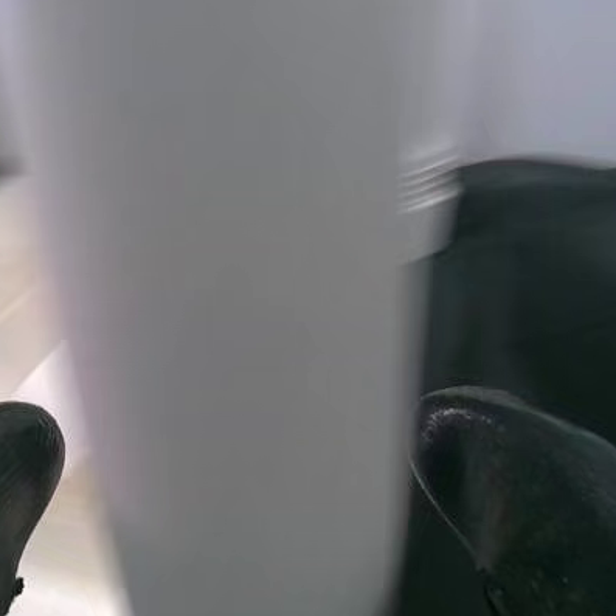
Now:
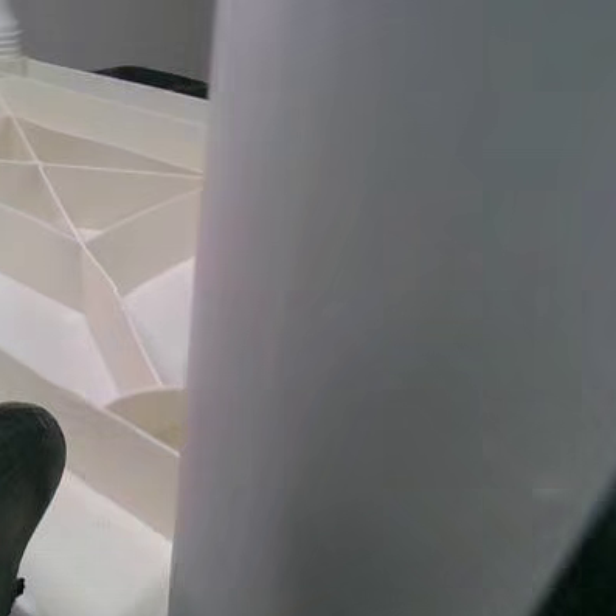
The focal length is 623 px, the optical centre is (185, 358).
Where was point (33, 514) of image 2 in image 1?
on the gripper
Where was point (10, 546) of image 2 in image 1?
on the gripper
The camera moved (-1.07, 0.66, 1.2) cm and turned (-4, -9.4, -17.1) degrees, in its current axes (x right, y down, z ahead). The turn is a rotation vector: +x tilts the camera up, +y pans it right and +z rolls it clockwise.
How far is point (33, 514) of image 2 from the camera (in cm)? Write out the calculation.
Same point in image 1: it moves with the camera, so can't triangulate
Depth by eye ≈ 8.7 cm
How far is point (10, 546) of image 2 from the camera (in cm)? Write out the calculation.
Same point in image 1: it moves with the camera, so can't triangulate
Depth by eye ≈ 7.8 cm
